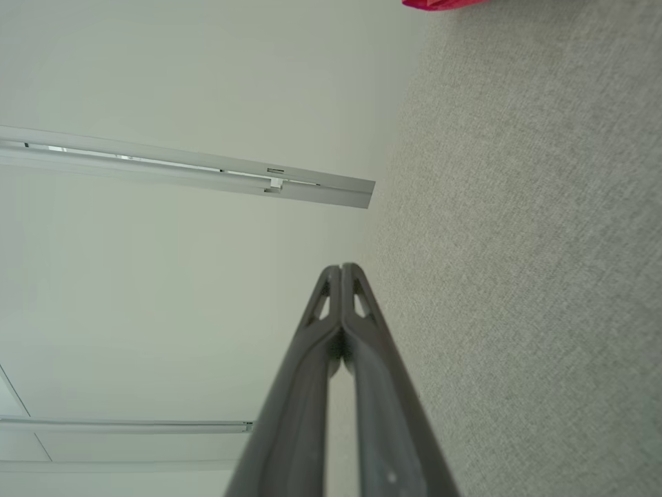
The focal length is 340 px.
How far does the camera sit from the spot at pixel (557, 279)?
Judging by eye, the spot at pixel (557, 279) is 0.150 meters from the camera.
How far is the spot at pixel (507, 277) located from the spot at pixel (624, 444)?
Going straight from the spot at pixel (507, 277) to the spot at pixel (624, 444) covers 0.082 meters.
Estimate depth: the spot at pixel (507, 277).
From where the picture was taken, the spot at pixel (507, 277) is about 0.178 meters away.
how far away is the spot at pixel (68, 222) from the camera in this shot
From where the picture was taken, the spot at pixel (68, 222) is about 0.707 meters away.
